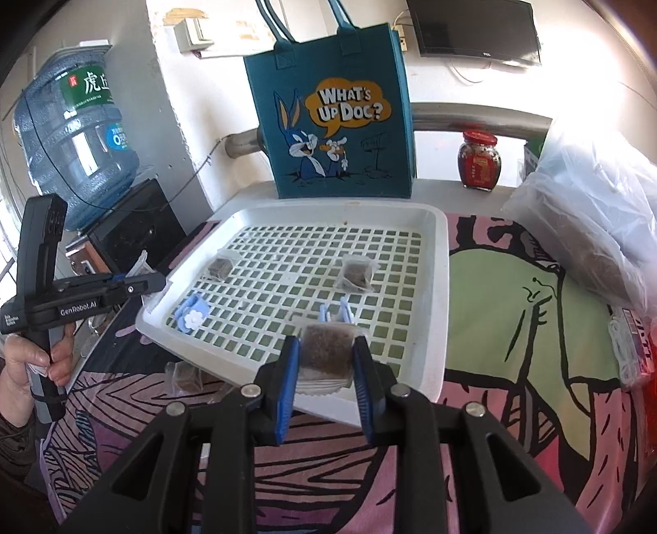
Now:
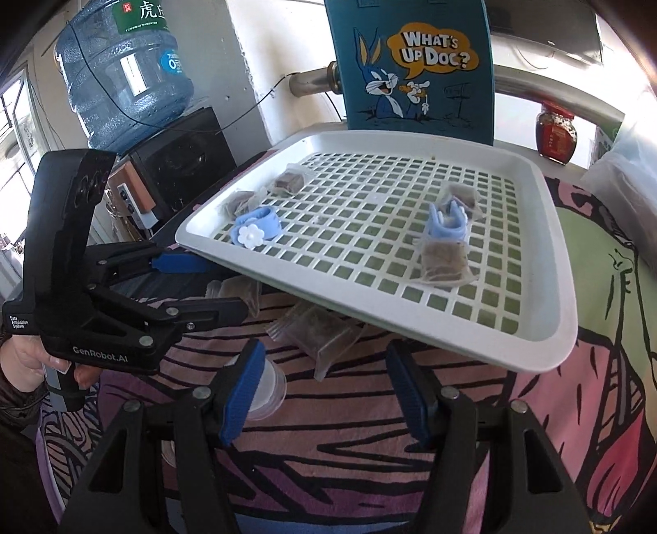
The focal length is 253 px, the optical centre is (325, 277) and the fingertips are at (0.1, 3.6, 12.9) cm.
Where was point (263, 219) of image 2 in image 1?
[196, 307]
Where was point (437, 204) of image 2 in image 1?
[336, 281]
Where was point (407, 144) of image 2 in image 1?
[322, 212]
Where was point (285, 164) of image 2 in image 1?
[216, 248]
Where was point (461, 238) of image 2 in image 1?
[345, 320]
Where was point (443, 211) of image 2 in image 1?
[333, 295]
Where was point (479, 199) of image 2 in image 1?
[379, 267]
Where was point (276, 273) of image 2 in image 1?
[208, 359]
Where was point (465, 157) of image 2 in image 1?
[374, 218]
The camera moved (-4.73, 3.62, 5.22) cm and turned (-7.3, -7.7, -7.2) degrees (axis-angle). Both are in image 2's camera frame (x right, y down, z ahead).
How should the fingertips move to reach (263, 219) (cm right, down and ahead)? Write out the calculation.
Same point in image 1: (196, 307)
Lens distortion: too large to triangulate
Depth by eye ≈ 19.4 cm
Right of the camera ≈ -4.9 cm
Down from the camera ≈ -4.6 cm
From the fingertips = (right, down, depth) - fingertips = (-4.9, -4.6, 19.4) - (0.1, 3.6, 12.9) = (-5.0, -8.2, 6.5) cm
Between the fingers? no
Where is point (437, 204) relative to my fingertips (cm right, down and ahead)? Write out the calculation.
Same point in image 1: (336, 281)
Lens distortion: too large to triangulate
Depth by eye ≈ 19.5 cm
Right of the camera ≈ 9.6 cm
Down from the camera ≈ -6.3 cm
From the fingertips = (right, down, depth) - fingertips = (9.6, -6.3, 19.5) - (0.1, 3.6, 12.9) = (9.5, -9.9, 6.6) cm
Between the fingers? no
